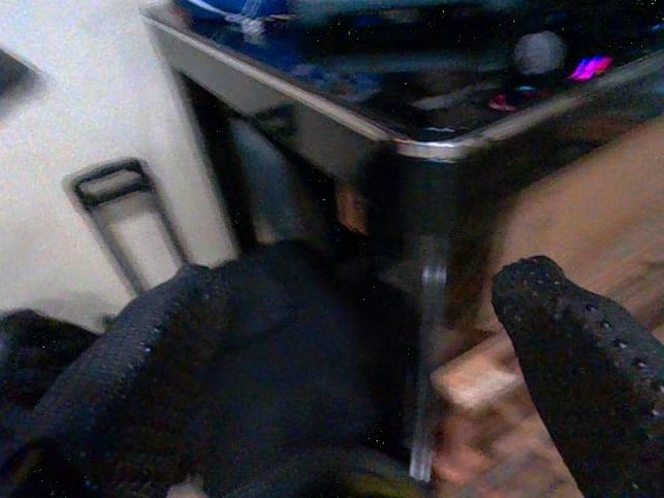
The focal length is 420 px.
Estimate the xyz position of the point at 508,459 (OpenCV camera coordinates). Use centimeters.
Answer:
(20.0, 24.3, 46.9)

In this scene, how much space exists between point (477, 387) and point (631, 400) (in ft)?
1.045

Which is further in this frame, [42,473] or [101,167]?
[101,167]

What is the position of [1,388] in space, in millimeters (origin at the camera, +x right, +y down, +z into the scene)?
(-503, 221, 637)

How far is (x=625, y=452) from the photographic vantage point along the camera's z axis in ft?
0.205

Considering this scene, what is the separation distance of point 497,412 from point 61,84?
0.819 m

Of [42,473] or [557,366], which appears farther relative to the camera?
[557,366]

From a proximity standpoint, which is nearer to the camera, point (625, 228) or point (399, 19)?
point (399, 19)

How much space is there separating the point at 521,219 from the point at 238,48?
0.324 metres

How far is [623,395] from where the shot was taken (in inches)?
2.46

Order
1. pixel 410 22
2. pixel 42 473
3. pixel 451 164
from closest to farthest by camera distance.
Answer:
pixel 42 473, pixel 451 164, pixel 410 22

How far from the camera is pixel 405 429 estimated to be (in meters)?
0.459

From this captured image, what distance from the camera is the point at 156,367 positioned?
68 millimetres

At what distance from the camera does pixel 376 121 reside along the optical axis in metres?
0.257

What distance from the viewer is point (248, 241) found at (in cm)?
94.2

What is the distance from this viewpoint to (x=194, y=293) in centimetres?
8.3

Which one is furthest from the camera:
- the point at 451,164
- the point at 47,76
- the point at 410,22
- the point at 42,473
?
the point at 47,76

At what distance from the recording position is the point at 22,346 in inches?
26.55

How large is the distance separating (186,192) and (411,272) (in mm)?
715

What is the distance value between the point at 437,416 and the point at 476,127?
0.295 metres

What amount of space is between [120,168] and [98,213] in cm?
10.5

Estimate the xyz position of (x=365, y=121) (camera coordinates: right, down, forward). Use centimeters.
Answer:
(2.1, -7.6, 26.1)

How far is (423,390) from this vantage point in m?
0.390
